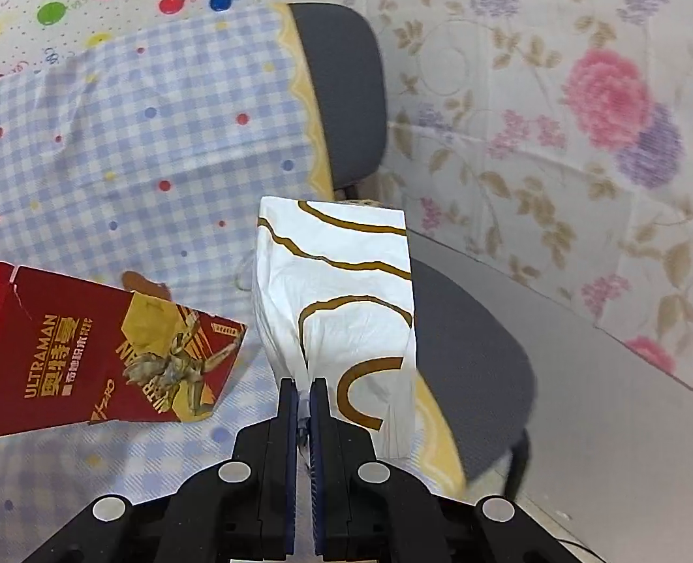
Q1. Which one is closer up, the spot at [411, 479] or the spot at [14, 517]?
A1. The spot at [411, 479]

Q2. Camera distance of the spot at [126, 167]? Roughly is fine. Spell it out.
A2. Seventeen inches

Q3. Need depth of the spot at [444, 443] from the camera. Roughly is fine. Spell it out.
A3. Eleven inches

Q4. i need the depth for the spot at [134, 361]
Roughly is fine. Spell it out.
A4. Seven inches

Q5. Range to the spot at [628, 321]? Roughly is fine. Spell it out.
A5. Sixteen inches

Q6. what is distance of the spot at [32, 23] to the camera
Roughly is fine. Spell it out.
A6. Sixteen inches

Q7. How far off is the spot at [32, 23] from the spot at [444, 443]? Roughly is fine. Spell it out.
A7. Thirty-two inches

